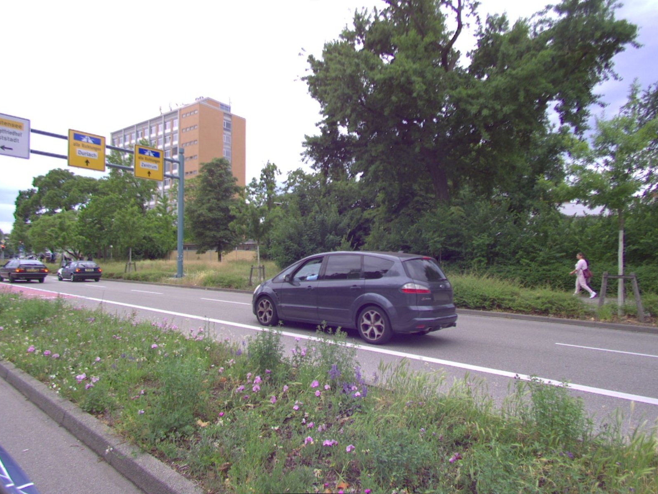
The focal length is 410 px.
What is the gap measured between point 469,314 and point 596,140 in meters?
7.17

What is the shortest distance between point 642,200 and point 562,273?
6359mm

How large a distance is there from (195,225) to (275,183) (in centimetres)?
982

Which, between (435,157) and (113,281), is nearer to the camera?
(435,157)

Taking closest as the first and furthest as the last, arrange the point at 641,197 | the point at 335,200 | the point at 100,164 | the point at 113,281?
the point at 641,197 < the point at 100,164 < the point at 113,281 < the point at 335,200

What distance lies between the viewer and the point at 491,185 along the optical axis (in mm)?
24228

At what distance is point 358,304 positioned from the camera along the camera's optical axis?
730cm

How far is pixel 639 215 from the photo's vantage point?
17.1 m

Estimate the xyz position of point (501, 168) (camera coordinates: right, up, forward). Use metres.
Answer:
(10.95, 4.85, 26.36)

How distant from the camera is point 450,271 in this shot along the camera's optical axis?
6.46 m

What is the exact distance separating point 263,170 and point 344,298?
127 feet

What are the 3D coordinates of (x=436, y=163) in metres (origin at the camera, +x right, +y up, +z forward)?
(5.98, 4.52, 23.11)

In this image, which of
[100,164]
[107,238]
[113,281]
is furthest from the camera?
[107,238]

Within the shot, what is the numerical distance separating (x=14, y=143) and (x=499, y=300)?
66.2 feet

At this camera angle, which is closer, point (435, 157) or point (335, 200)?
point (435, 157)

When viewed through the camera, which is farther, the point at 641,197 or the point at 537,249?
the point at 537,249

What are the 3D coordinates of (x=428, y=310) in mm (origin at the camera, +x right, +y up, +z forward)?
(1564, -971, 6503)

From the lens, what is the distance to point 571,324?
1027 centimetres

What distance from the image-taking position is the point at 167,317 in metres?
10.1

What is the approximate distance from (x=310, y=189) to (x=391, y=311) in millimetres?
33983

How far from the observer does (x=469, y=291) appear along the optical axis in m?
6.32

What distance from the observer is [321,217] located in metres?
33.5

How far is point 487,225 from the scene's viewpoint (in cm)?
1931
